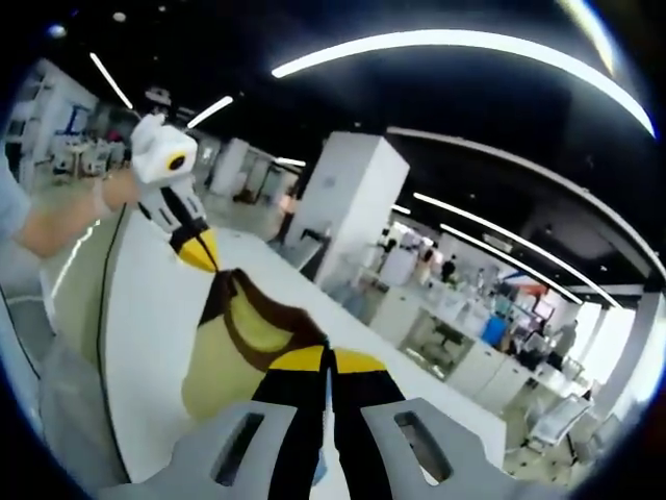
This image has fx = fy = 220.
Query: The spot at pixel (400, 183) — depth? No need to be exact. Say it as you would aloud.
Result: three hundred fifty-five centimetres
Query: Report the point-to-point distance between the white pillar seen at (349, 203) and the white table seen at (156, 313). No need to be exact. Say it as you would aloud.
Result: two hundred seventy-seven centimetres
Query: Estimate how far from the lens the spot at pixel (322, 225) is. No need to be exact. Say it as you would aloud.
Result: three hundred twenty-eight centimetres
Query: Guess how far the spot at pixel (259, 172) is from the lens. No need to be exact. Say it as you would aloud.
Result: seven hundred fifty-eight centimetres
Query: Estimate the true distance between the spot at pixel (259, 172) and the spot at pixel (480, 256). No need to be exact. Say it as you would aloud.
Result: nine hundred four centimetres
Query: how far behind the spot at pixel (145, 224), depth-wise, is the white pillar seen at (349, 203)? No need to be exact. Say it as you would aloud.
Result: one hundred ninety-seven centimetres
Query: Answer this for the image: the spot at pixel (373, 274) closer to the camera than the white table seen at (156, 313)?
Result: no
